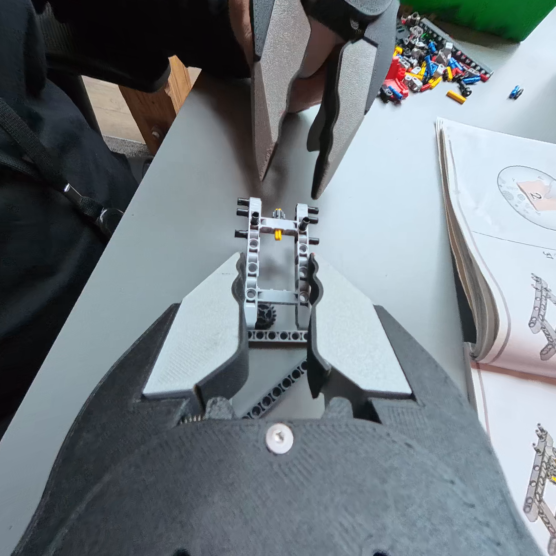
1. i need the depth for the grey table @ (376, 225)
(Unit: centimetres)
about 20.7 centimetres
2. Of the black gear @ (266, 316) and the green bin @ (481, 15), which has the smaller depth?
the black gear
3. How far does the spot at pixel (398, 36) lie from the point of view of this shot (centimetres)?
about 30.6 centimetres
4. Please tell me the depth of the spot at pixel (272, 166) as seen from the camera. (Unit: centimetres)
about 22.1 centimetres
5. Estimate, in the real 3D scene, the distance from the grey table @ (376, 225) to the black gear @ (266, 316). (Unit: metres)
about 0.128 metres
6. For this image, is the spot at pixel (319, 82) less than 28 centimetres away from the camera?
yes
